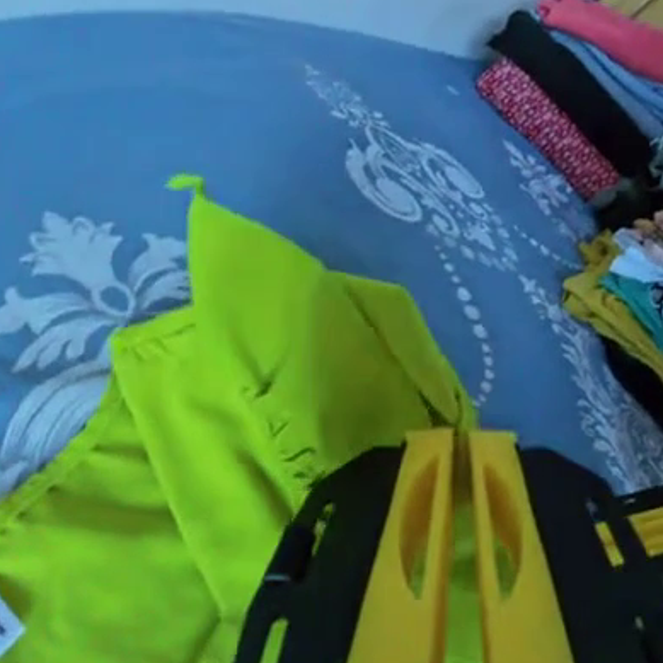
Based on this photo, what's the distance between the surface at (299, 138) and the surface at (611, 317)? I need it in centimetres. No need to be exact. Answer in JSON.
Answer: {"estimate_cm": 36}
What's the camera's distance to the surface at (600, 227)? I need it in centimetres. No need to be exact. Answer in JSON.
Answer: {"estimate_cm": 73}
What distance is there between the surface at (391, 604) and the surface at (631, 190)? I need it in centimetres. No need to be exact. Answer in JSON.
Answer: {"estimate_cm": 87}
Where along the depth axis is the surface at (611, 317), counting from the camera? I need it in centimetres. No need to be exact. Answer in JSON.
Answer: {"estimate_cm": 46}
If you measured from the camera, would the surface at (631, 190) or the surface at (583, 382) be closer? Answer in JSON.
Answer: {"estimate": "surface at (583, 382)"}
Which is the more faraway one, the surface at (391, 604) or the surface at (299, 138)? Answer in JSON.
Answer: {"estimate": "surface at (299, 138)"}
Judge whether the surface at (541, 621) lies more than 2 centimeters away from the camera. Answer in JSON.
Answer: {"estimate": true}
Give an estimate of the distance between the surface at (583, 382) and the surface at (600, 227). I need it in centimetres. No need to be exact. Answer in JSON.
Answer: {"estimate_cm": 45}
